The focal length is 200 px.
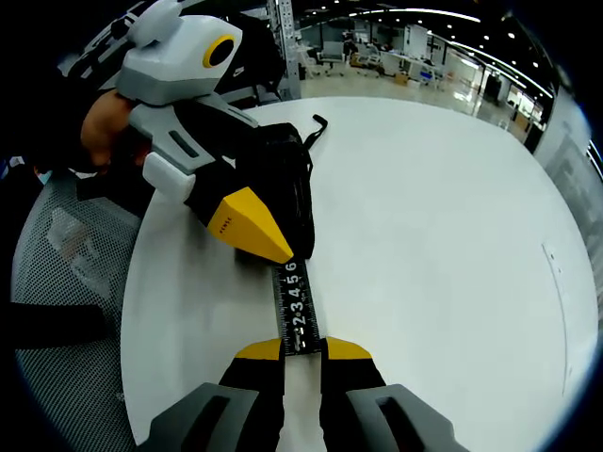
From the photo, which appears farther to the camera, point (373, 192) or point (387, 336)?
point (373, 192)

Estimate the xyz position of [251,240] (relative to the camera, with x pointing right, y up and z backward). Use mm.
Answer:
(-30, -1, -107)

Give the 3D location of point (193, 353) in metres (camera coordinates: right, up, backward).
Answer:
(-0.087, -0.089, -0.118)

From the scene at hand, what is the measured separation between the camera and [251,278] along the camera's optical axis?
148 mm

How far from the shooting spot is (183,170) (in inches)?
3.22

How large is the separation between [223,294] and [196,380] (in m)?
0.08

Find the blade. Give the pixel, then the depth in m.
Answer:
[293,305], 0.117 m

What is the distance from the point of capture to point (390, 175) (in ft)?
0.62

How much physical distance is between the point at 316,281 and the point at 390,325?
0.06m

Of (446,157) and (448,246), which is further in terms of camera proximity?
(446,157)

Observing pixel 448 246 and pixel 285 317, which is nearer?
pixel 285 317

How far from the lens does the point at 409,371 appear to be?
0.10 metres

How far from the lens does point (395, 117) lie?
260 millimetres

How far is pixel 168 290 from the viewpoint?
146mm

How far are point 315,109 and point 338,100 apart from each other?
2.10 inches

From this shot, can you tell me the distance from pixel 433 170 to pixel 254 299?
0.23 metres

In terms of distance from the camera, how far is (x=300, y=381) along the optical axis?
10.7 centimetres

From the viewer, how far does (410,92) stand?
2204 mm
